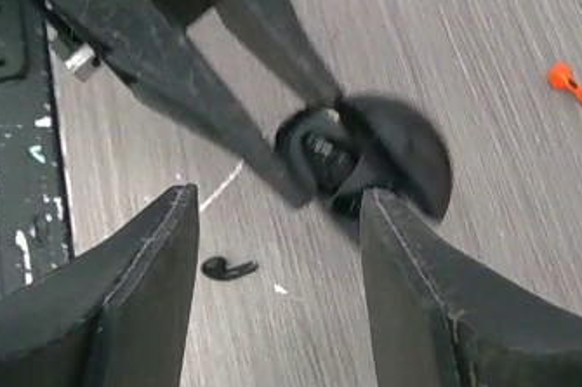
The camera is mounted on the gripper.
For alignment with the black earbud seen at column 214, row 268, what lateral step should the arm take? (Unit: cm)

4.0 to the left

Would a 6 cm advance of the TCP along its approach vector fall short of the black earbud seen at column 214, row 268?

yes

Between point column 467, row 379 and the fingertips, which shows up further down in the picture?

point column 467, row 379

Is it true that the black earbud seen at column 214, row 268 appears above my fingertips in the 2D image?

no

